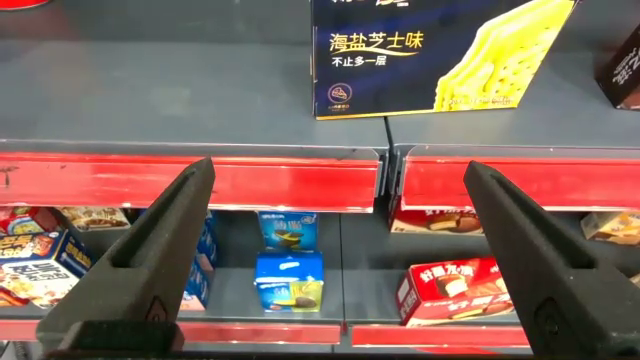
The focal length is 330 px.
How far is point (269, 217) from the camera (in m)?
0.53
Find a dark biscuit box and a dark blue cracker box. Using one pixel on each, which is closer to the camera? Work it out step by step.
Dark biscuit box: pixel (414, 55), depth: about 21.5 cm
Dark blue cracker box: pixel (290, 271), depth: about 46.0 cm
Compare the depths: 21.5 < 46.0
Answer: dark biscuit box
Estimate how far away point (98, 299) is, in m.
0.07
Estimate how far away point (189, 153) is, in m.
0.23
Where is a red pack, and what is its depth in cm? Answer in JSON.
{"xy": [450, 290], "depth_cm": 46.6}
